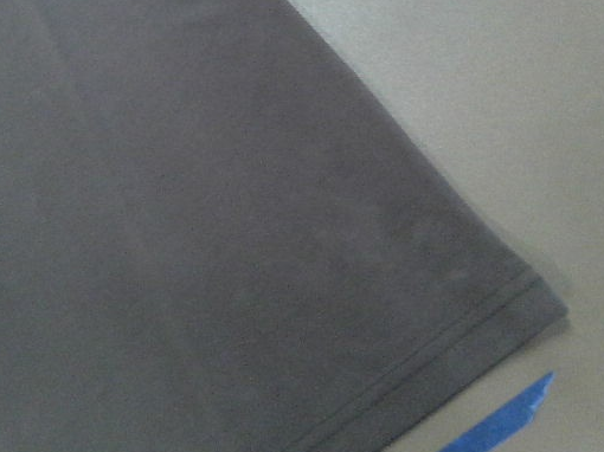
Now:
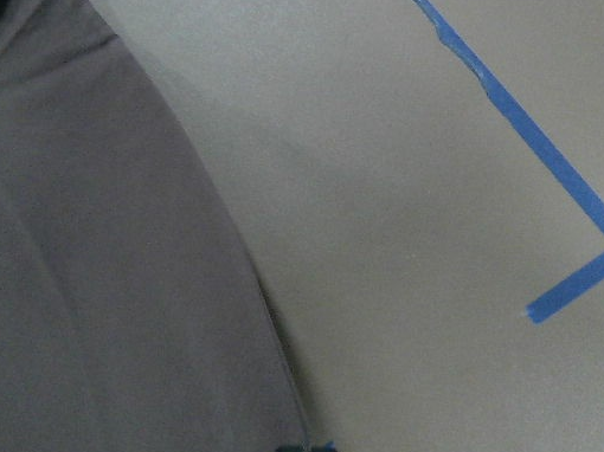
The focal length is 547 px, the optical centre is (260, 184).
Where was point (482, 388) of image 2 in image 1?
out of view
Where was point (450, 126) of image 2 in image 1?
out of view
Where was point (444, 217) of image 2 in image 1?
out of view
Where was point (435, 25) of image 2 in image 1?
out of view
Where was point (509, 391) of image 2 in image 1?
out of view
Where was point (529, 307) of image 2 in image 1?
out of view
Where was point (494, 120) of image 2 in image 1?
out of view
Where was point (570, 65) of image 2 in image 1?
out of view
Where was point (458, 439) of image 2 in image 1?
out of view
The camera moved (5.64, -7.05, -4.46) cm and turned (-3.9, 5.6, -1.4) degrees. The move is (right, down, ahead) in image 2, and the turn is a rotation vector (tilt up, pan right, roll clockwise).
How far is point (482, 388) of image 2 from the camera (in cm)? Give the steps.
In image 1: out of view, so can't triangulate
Depth: about 26.4 cm
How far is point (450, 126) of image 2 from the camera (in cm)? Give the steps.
In image 1: out of view, so can't triangulate
Depth: about 29.0 cm
